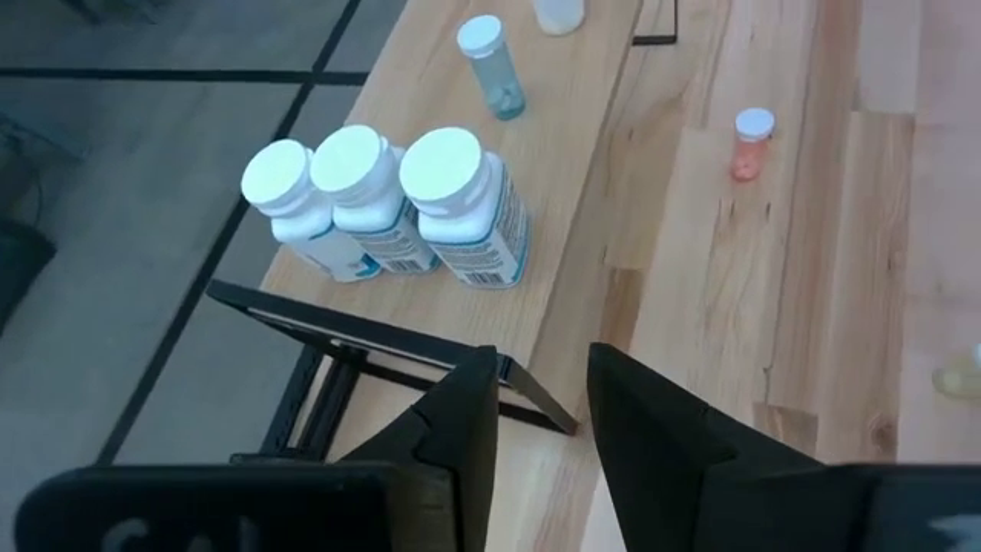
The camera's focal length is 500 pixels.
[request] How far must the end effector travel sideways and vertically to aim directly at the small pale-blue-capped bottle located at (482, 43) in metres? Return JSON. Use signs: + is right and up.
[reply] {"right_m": -0.018, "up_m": 0.086}
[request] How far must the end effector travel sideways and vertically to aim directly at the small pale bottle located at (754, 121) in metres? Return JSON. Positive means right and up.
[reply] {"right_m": 0.183, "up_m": 0.042}
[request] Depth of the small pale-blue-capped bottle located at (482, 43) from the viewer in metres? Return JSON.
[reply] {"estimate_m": 0.276}
